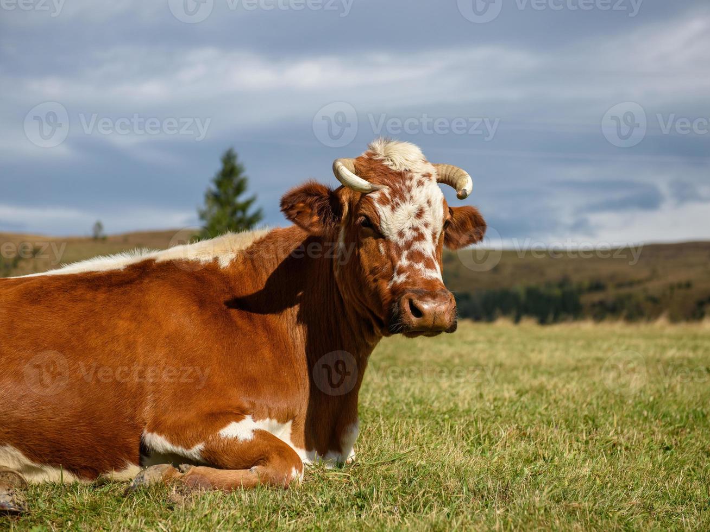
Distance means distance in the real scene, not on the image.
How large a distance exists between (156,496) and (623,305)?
68.4 meters

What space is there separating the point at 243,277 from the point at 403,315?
177 cm

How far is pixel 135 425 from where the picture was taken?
4.67 meters

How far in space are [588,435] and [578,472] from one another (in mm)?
1462

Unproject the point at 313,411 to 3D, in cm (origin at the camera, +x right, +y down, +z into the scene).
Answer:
(-34, 119, 511)

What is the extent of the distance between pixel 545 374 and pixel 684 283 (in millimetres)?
68466

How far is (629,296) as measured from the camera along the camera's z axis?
223 feet

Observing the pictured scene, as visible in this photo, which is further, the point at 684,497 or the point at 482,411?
the point at 482,411

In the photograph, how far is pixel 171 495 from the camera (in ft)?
13.4

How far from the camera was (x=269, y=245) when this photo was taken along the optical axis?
226 inches

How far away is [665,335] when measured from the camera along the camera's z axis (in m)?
18.8

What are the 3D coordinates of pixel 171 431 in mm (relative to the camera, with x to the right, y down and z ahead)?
(-1320, 1194, 4535)

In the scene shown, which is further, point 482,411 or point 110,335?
point 482,411

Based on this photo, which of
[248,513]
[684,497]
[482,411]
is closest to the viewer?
[248,513]

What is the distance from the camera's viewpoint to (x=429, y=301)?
4.35 m

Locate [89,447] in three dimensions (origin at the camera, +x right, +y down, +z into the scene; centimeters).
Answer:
(-195, 134, 466)

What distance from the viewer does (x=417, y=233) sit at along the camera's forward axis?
484cm

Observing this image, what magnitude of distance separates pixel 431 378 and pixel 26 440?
6068mm

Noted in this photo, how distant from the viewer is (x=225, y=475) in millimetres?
4304

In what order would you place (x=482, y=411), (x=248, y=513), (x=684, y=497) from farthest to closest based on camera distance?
(x=482, y=411)
(x=684, y=497)
(x=248, y=513)

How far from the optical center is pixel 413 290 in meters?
4.47

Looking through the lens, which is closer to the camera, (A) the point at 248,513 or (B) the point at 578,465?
(A) the point at 248,513

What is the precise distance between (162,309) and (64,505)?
1.56m
